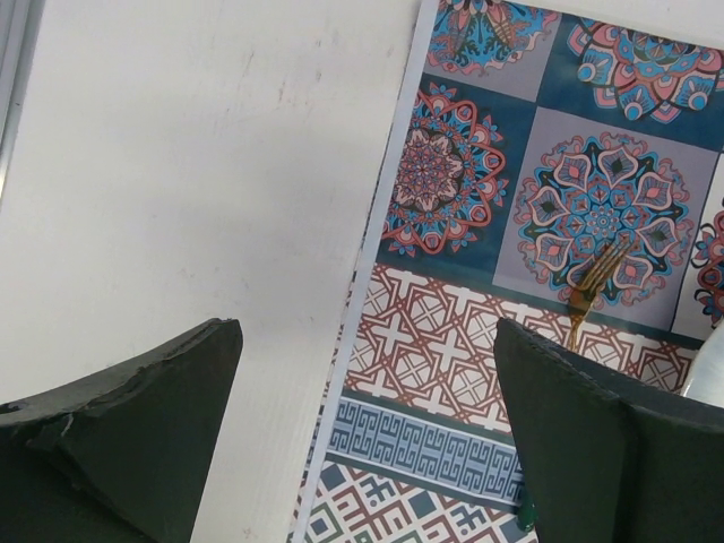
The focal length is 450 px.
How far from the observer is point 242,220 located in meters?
0.290

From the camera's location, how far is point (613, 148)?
274mm

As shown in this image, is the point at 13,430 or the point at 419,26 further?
the point at 419,26

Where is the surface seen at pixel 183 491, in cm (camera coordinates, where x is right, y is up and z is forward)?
(-4.5, -5.4, 11.0)

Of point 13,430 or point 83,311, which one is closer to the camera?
point 13,430

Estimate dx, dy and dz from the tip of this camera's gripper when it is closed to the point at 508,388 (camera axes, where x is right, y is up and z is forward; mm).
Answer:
(44, -16, -15)

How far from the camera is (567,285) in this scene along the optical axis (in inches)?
10.96

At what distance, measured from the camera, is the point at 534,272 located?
278 millimetres

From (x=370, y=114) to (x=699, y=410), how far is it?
24.6 centimetres

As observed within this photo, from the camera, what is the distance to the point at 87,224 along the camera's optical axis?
29.6cm

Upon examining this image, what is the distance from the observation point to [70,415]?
69 millimetres

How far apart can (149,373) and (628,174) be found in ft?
0.948

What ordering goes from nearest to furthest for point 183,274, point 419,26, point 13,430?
point 13,430, point 419,26, point 183,274

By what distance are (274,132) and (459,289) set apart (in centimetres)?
15.6

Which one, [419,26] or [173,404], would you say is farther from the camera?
[419,26]

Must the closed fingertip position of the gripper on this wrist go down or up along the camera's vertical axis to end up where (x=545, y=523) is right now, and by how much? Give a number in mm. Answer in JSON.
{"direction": "down", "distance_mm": 42}

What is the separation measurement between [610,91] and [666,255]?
10.7 cm

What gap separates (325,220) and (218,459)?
17.6 centimetres

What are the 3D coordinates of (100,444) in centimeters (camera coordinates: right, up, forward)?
(-4.5, -2.9, 7.6)

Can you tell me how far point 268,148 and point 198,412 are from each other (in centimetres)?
20.7

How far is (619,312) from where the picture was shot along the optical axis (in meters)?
0.277

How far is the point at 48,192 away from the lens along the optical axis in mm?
297

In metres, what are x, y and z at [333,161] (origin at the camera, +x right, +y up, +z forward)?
(-0.019, 0.074, 0.284)

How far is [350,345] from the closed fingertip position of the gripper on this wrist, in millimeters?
142

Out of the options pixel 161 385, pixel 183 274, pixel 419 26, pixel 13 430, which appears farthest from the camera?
pixel 183 274

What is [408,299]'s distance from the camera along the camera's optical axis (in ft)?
0.934

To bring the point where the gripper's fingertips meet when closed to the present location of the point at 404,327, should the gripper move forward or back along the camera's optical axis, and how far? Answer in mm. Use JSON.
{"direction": "forward", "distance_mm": 135}
